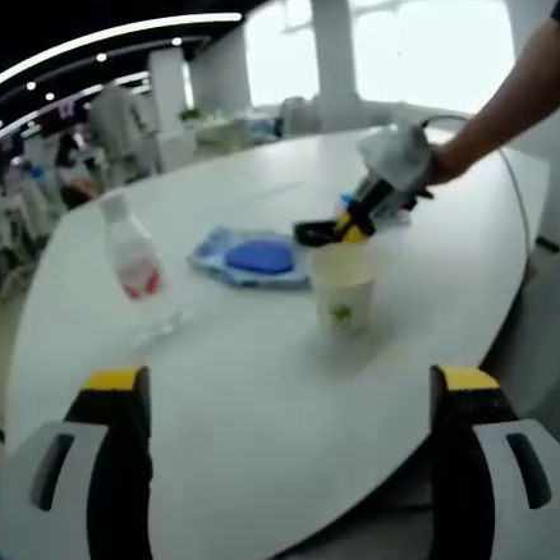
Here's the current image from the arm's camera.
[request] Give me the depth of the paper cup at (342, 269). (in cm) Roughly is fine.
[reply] about 28 cm
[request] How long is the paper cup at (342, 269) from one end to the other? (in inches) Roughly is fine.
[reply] about 4 in
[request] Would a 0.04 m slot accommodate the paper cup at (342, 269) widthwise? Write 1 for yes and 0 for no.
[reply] 0
